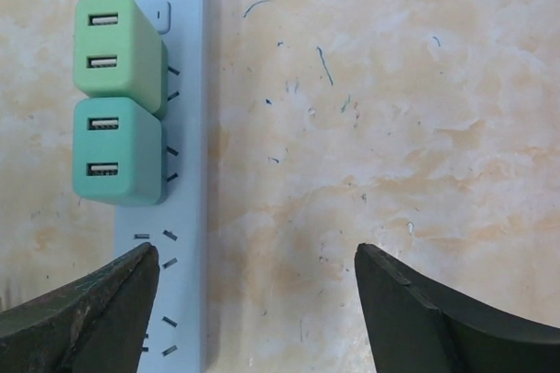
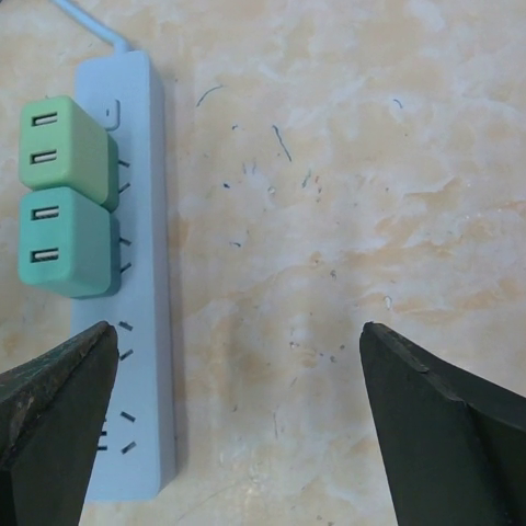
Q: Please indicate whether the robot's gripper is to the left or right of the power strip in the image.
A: right
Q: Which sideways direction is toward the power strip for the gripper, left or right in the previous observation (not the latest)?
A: left
